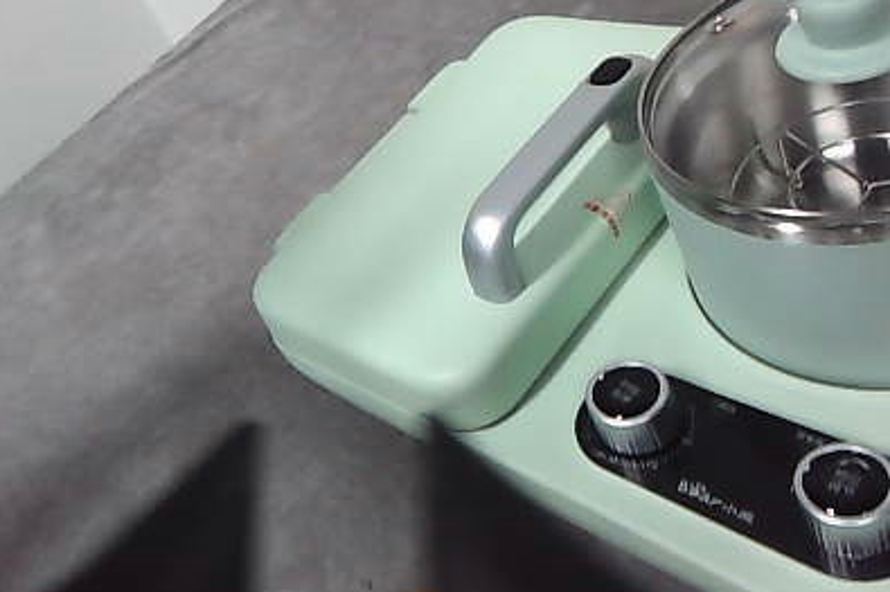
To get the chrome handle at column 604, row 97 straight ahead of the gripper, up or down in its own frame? down
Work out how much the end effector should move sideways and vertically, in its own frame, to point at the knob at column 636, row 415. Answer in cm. right: 11.6 / down: 14.4
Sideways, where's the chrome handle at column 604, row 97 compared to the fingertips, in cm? right: 12.1
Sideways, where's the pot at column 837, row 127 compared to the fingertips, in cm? right: 19.0
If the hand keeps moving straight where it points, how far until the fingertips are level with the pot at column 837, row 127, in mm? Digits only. 268
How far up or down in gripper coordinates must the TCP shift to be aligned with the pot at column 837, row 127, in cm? down: 3.9
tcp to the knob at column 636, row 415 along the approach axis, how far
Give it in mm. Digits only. 233
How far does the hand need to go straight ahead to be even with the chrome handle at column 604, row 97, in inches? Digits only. 13.4
